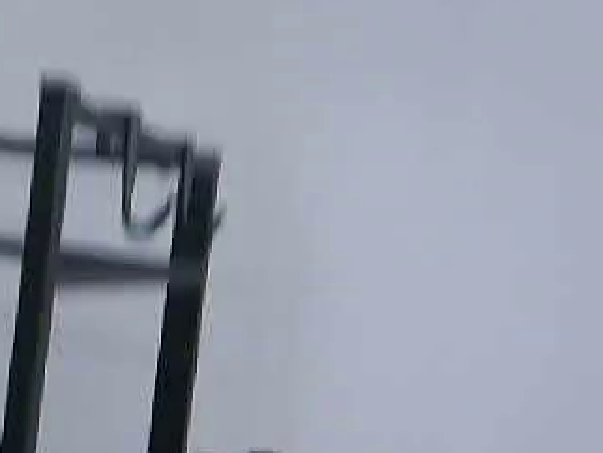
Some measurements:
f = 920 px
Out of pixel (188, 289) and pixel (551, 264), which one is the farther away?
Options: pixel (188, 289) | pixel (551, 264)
pixel (551, 264)
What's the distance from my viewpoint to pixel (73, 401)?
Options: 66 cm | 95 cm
66 cm
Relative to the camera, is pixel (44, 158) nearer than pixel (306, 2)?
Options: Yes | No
Yes
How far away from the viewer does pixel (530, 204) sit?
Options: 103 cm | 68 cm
68 cm
